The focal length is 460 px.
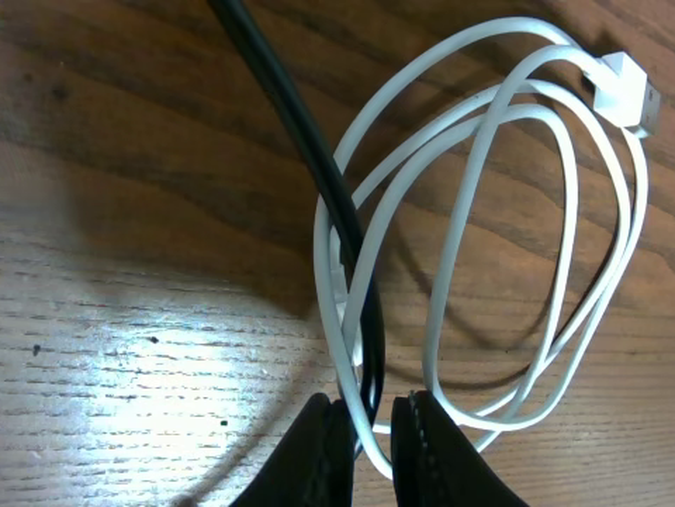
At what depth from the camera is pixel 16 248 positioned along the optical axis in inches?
3.45

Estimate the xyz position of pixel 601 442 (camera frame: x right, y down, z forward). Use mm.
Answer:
(104, 75, 172)

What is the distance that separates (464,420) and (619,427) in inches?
3.31

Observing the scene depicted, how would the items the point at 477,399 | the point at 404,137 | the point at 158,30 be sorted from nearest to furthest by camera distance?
the point at 158,30 → the point at 404,137 → the point at 477,399

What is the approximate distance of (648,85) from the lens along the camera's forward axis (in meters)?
0.110

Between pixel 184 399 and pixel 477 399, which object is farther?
pixel 477 399

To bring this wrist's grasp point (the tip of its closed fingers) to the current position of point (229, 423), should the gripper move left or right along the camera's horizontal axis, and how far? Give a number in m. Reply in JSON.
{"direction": "left", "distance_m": 0.032}

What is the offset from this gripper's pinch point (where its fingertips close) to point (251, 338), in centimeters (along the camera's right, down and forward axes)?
(-2.6, -1.4, 1.4)

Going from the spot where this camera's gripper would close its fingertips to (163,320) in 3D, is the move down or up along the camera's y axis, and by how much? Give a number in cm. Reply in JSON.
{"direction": "up", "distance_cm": 1.9}

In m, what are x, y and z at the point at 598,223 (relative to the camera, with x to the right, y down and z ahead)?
(0.077, -0.009, 0.129)

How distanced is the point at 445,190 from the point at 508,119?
0.022m

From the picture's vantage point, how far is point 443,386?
0.439 feet

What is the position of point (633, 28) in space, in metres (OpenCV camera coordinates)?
(0.075, -0.057, 0.110)

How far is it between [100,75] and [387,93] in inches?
2.10

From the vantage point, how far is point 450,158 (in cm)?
10.7

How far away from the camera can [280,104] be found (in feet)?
0.292

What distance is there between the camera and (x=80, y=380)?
0.330 ft

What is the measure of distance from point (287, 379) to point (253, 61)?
7.4cm

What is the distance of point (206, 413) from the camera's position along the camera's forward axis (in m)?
0.113

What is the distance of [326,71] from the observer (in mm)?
92

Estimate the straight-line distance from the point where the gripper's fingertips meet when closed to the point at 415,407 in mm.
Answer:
16

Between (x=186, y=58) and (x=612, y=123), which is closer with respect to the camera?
(x=186, y=58)

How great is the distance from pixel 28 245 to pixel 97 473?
0.057 metres

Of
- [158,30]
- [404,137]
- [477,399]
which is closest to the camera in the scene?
[158,30]

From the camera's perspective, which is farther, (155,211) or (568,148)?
(568,148)

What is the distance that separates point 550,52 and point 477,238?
47 millimetres

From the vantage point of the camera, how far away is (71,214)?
88mm
